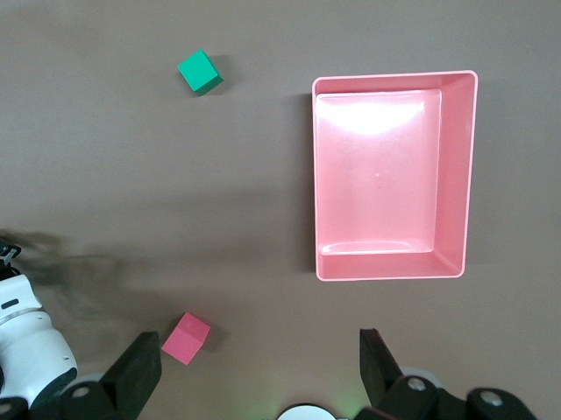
Prompt: Let me know the depth of point 62,321. Answer in centimeters. A rough figure will do.
Response: approx. 71 centimetres

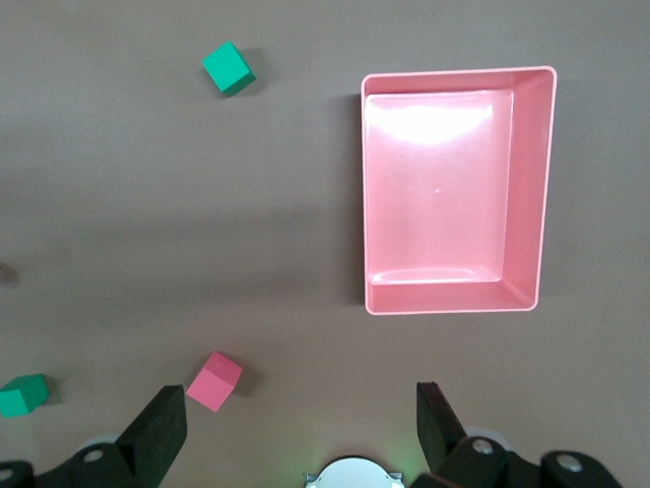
Prompt: Let me know the depth of point 236,347. Answer in centimeters. A rough figure will do.
Response: approx. 69 centimetres

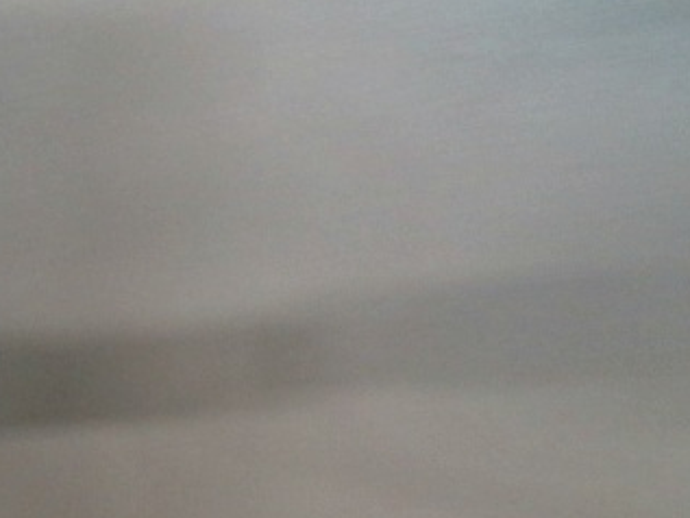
Prompt: Let me know the depth of point 384,395. Answer in centimeters. A rough figure will do.
Response: approx. 27 centimetres

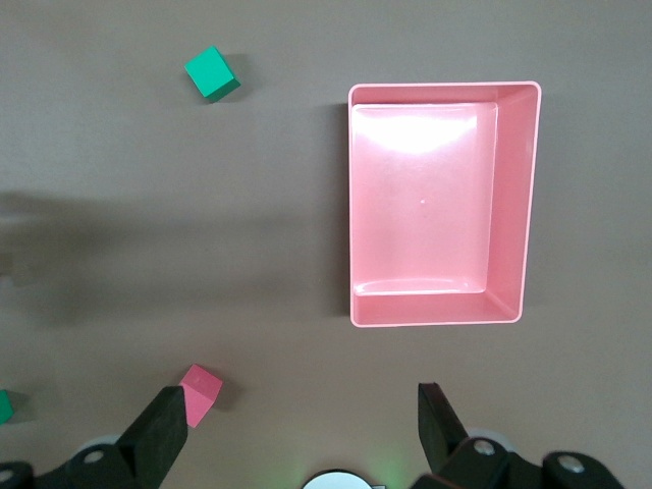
Prompt: Let me know the depth of point 402,390. Answer in centimeters. A rough figure will do.
Response: approx. 69 centimetres

